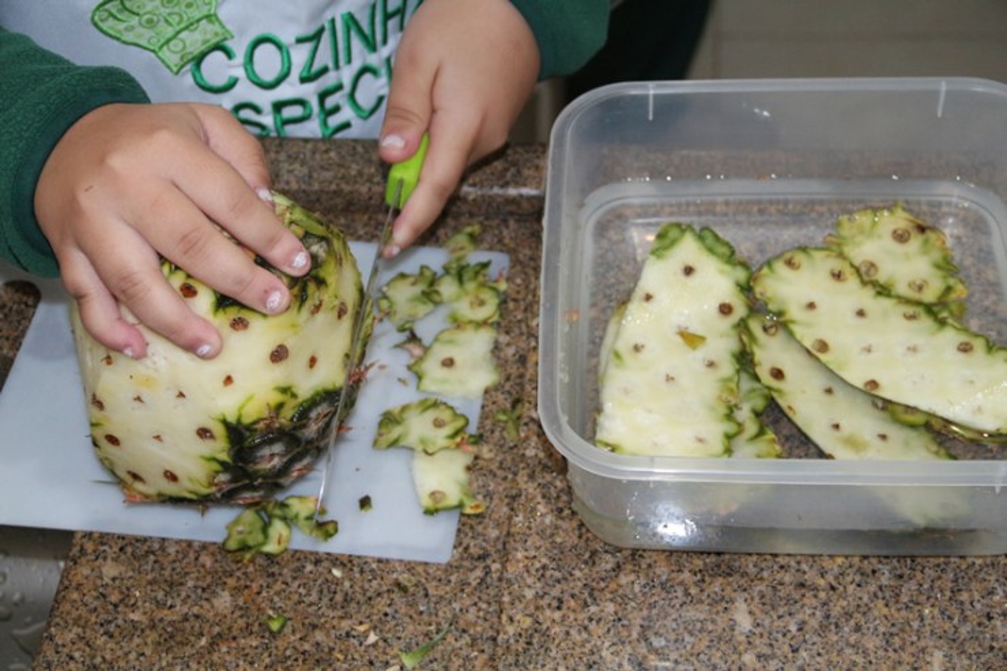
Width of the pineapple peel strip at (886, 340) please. 0.039 m
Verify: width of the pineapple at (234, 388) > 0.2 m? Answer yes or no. no
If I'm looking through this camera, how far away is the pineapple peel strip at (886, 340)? 0.692 m
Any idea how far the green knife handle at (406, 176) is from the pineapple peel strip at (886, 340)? 0.211 m
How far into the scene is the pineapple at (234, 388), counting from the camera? 0.641 m
